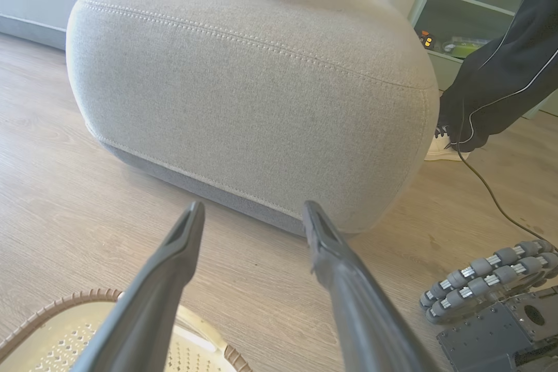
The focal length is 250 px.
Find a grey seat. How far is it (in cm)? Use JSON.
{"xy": [261, 98], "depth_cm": 31.5}
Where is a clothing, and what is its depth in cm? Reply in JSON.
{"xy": [516, 70], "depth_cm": 61.0}
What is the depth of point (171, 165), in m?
0.44
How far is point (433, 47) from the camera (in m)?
1.37
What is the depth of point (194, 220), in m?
0.09
